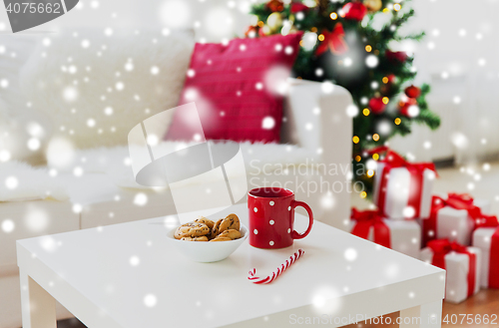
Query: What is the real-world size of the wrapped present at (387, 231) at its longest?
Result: Roughly 0.19 metres.
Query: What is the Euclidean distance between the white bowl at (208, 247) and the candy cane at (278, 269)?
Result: Somewhere around 0.12 metres.
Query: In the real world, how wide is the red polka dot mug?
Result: Around 0.11 metres, I'd say.
